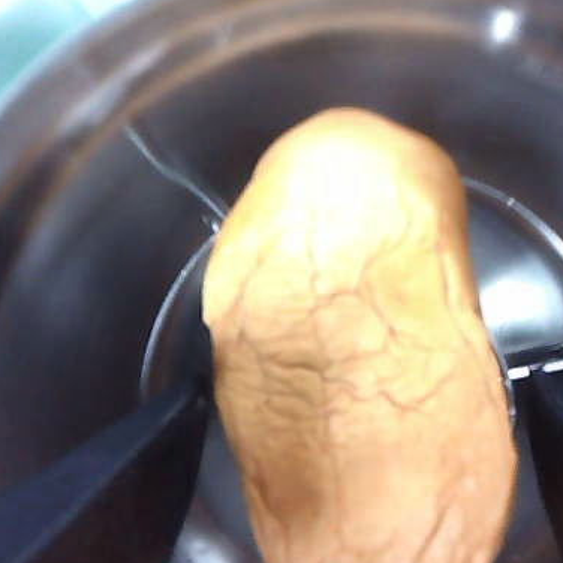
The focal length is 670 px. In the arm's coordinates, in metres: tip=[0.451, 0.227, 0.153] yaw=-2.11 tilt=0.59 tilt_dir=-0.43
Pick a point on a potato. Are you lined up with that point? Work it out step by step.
Potato: pixel (363, 352)
Spot straight below the gripper: (370, 393)
Error right in the picture ≈ -0.001 m
Error up in the picture ≈ 0.007 m
Picture right, in the arm's axes = (cos(yaw), sin(yaw)) = (cos(-2.11), sin(-2.11)) = (-0.513, -0.858)
Picture up, in the arm's axes = (-sin(yaw), cos(yaw)) = (0.858, -0.513)
Move = error right × picture right + error up × picture up = -0.001 × (-0.513, -0.858) + 0.007 × (0.858, -0.513) = (0.007, -0.003) m
Target = tip + move = (0.451, 0.227) + (0.007, -0.003) = (0.458, 0.224) m
Length of the move = √(0.007² + (-0.003)²) = 0.008 m
Lined up (within 0.02 m)? 0.008 < 0.02, so yes
